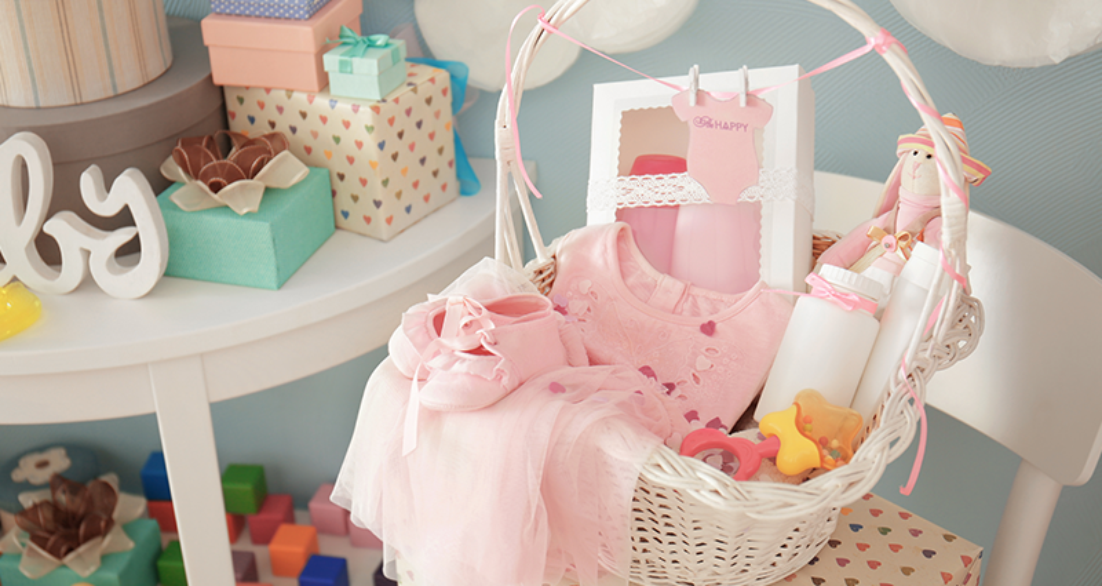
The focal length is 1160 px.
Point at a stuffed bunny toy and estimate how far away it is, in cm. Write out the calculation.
Pixel: (905, 206)
Opposite edges: (853, 270), (963, 127)
Size in the image = √((963 − 853)² + (270 − 127)²) = 180 px
True size ≈ 13.8 cm
Depth = focal length × true size ÷ size in the image = 1160 × 13.8 ÷ 180 = 88.9 cm
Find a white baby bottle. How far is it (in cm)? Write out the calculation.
Pixel: (896, 328)
Opposite edges: (865, 428), (929, 246)
Size in the image = √((929 − 865)² + (428 − 246)²) = 193 px
True size ≈ 13.8 cm
Depth = focal length × true size ÷ size in the image = 1160 × 13.8 ÷ 193 = 82.9 cm
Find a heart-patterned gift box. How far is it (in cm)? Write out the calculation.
Pixel: (365, 146)
Opposite edges: (227, 102), (453, 174)
Size in the image = √((453 − 227)² + (174 − 102)²) = 237 px
True size ≈ 21.3 cm
Depth = focal length × true size ÷ size in the image = 1160 × 21.3 ÷ 237 = 104.3 cm
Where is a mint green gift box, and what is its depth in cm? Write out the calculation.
Pixel: (251, 235)
Opposite edges: (168, 254), (332, 215)
Size in the image = √((332 − 168)² + (254 − 215)²) = 169 px
True size ≈ 14.2 cm
Depth = focal length × true size ÷ size in the image = 1160 × 14.2 ÷ 169 = 97.5 cm
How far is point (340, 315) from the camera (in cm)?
99.5
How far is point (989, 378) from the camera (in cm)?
93.8
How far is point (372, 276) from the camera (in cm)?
100.2
